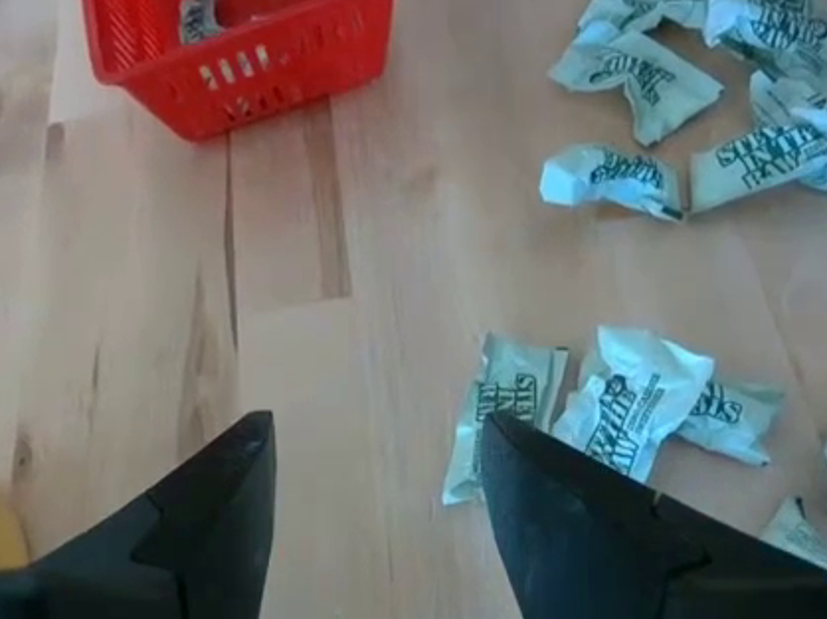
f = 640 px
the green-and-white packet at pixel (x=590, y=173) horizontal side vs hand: right
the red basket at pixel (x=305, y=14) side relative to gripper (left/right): left
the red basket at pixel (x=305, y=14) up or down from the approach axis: up
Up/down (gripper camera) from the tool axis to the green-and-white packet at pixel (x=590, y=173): up
